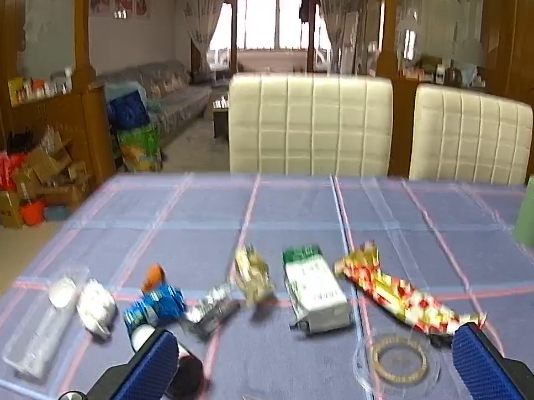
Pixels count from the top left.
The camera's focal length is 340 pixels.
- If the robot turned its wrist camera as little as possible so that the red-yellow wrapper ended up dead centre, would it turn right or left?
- right
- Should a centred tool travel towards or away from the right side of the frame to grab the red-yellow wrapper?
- towards
